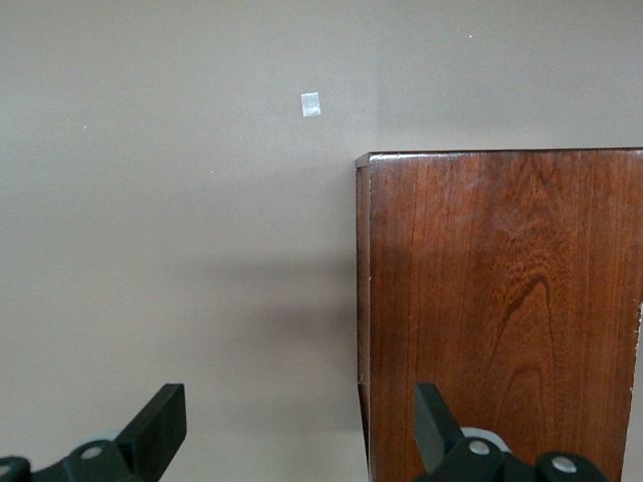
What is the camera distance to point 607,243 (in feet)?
1.151

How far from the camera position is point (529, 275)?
356mm

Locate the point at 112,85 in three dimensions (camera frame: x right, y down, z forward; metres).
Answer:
(-0.289, -0.217, 0.524)

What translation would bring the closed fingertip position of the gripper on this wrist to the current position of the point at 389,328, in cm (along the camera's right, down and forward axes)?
(7.1, 1.6, 20.2)

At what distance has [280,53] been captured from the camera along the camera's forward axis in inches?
20.31

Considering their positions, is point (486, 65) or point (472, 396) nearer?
point (472, 396)

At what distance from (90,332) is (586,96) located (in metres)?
0.789

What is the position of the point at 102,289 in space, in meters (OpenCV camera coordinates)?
(-0.331, 0.066, 0.577)

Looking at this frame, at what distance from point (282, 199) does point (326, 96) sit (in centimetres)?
15.1

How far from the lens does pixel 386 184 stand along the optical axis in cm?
34.1

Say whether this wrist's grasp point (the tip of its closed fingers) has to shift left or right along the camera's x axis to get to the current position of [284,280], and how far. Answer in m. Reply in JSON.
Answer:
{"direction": "left", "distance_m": 0.048}

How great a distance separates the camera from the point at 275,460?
62.7 cm

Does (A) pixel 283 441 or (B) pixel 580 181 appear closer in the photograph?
(B) pixel 580 181

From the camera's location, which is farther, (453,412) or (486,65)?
(486,65)

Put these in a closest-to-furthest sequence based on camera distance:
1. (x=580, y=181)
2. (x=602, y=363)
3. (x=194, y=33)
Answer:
(x=580, y=181)
(x=602, y=363)
(x=194, y=33)

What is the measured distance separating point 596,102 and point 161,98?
59.2 centimetres

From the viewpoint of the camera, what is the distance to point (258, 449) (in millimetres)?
623

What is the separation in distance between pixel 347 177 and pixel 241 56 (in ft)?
0.700

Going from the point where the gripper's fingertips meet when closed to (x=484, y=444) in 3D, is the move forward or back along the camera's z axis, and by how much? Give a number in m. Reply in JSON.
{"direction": "back", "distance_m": 0.062}

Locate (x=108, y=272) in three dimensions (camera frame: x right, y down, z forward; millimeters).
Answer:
(-320, 40, 572)

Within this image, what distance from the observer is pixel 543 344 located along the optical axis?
36.9 centimetres

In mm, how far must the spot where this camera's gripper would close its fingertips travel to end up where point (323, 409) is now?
486

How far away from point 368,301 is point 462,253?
9.8cm

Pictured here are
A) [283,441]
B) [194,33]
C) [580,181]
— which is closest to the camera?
[580,181]

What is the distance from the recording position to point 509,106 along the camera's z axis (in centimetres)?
52.6

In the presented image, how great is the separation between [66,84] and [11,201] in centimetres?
18.6

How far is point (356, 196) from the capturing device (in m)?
0.550
